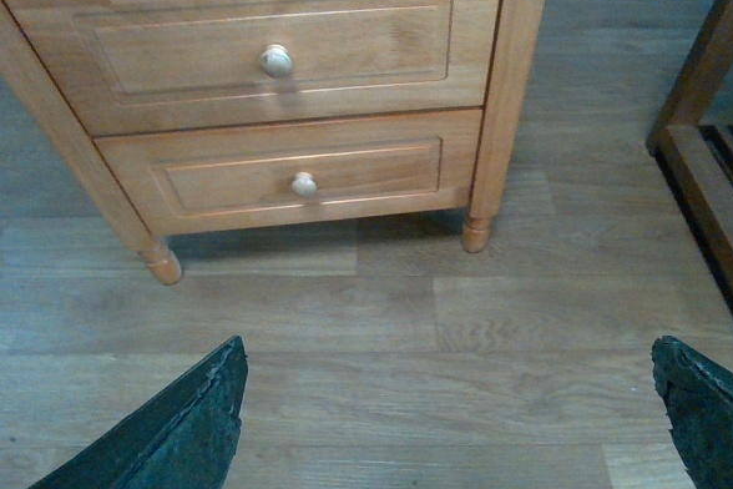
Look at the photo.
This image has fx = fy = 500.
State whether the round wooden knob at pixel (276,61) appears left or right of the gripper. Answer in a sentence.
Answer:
Compared with the jaws, the round wooden knob at pixel (276,61) is off to the left.
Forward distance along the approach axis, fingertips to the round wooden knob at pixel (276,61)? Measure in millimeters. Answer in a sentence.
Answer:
Looking down the gripper's axis, the fingertips are behind the round wooden knob at pixel (276,61) by 333 millimeters.
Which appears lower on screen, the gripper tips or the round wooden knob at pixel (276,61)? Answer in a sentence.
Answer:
The gripper tips are lower in the camera image.
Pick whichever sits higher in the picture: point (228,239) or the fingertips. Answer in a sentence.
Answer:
In the picture, point (228,239) appears higher than the fingertips.
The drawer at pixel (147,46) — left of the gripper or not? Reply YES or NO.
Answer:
YES.
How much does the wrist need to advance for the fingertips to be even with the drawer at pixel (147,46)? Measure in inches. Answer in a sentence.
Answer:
Along the gripper's pointing direction, the drawer at pixel (147,46) lies ahead of the fingertips by 13.2 inches.
